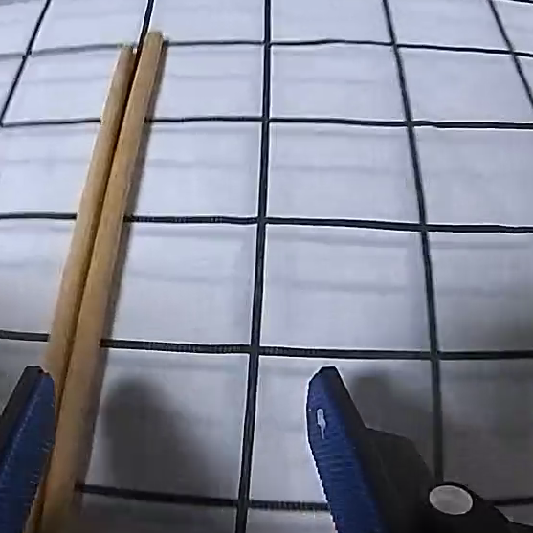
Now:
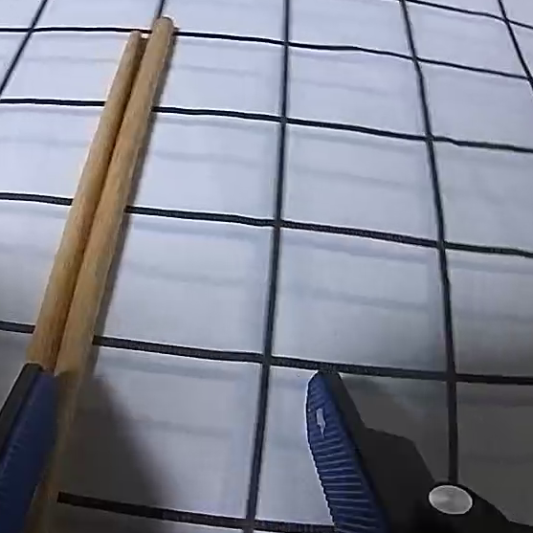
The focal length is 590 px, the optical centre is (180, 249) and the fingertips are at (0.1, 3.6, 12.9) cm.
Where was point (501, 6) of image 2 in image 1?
out of view
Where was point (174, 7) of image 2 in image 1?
[161, 18]
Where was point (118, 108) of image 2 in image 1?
[114, 123]
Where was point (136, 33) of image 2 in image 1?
[126, 47]
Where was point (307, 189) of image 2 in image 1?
[294, 185]
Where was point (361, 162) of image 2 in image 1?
[345, 153]
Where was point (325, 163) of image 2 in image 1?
[311, 157]
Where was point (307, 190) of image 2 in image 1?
[294, 186]
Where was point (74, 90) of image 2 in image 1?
[71, 109]
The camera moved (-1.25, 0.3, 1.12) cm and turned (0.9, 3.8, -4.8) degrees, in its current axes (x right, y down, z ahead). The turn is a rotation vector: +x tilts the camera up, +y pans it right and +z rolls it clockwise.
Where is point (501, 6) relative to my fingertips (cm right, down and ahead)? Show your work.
Match in image 1: out of view, so can't triangulate
Estimated depth: about 21.1 cm
Right of the camera: about 13.9 cm
Down from the camera: about -10.5 cm
Offset = (right, down, depth) - fingertips = (13.9, -10.5, 21.1) - (0.1, 3.6, 12.9) = (13.8, -14.1, 8.2) cm
Is that point where the fingertips would close? no
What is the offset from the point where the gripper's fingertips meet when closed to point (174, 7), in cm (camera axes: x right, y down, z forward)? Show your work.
Match in image 1: (161, 18)
Lens distortion: large, but it has little effect on this depth
Without the rotation = (161, 18) rotated by (-0.9, -3.8, 4.8) degrees = (141, 25)
Shift in x = 141 - 174 = -33 px
Pixels from centre = 141 - 180 = -39 px
Depth = (focal length * move right - pixels from centre * move ahead) / shift = (590 * (-1.25) - (-39) * 1.12) / (-33) = (-737.5 - (-43.68)) / (-33) = -693.82 / (-33) = 21.0 cm
Right of the camera: about -0.2 cm
Down from the camera: about -9.2 cm
Offset = (right, down, depth) - fingertips = (-0.2, -9.2, 21.0) - (0.1, 3.6, 12.9) = (-0.3, -12.8, 8.1) cm
Is that point where the fingertips would close? no
